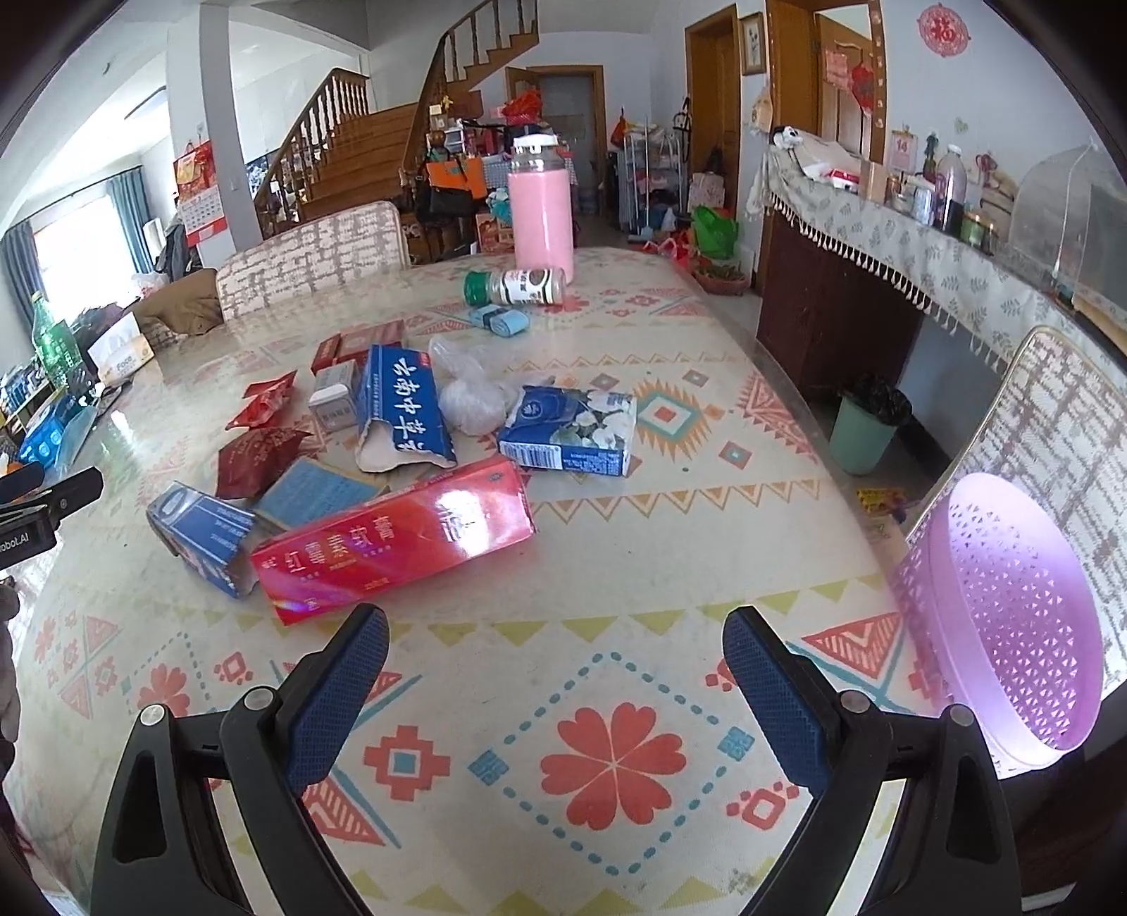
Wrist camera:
For the floral tissue pack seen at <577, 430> and the pink bottle seen at <537, 176> to be equally far from the camera by moving only the pink bottle seen at <537, 176>, should the pink bottle seen at <537, 176> go toward the camera or away from the camera?
A. toward the camera B. away from the camera
A
Suppose the image is a map with north at the top. Is the floral tissue pack north of the pink bottle seen at <537, 176>?
A. yes B. no
B
